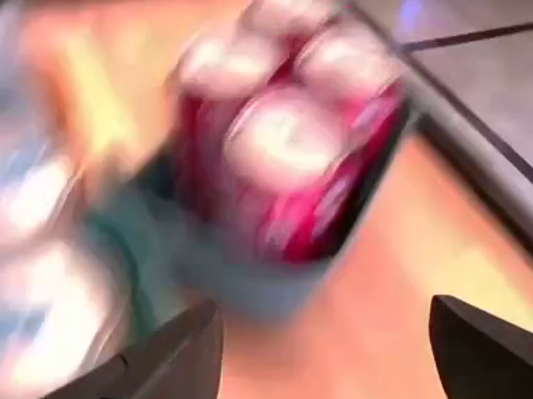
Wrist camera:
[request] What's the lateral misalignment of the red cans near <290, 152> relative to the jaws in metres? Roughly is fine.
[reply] 0.01 left
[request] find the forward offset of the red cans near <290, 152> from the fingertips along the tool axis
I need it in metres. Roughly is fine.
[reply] 0.11
